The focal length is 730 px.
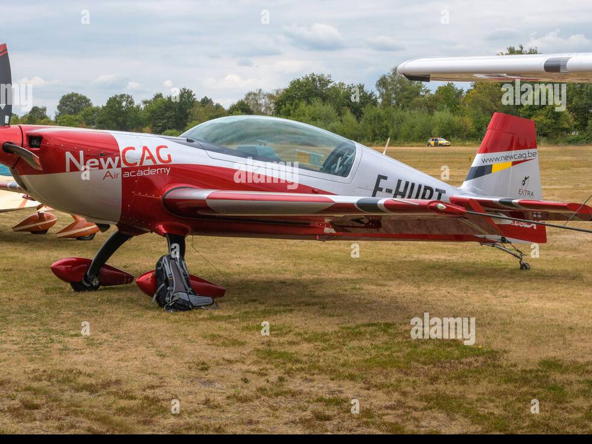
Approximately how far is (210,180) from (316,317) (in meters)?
2.03

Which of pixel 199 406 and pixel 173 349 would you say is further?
pixel 173 349

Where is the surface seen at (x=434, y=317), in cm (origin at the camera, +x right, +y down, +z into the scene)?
(144, 100, 775)

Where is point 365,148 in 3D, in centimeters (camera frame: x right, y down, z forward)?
(87, -93, 929)

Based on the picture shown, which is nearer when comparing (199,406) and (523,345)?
(199,406)

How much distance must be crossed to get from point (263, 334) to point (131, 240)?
7193mm

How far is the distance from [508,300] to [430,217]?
135 cm

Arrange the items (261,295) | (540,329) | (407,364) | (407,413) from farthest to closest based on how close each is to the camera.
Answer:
(261,295) > (540,329) > (407,364) > (407,413)

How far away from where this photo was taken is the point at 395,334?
23.7ft

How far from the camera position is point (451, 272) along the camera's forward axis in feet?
35.0

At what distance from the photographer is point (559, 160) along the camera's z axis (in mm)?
39562

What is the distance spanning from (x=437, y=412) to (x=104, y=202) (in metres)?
4.66

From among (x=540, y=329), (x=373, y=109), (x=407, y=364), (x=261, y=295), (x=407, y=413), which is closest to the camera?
(x=407, y=413)

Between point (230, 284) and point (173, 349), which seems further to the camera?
point (230, 284)

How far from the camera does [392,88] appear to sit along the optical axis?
7674cm

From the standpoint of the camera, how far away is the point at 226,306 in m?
8.38

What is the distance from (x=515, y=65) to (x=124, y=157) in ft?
16.5

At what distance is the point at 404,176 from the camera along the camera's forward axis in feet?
30.7

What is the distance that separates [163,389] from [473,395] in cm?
229

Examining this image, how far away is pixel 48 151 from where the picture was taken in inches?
309

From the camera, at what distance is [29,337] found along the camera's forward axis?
6.90 meters

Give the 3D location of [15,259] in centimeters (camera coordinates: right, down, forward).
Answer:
(-444, 59, 1145)

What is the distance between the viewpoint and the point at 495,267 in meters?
11.0
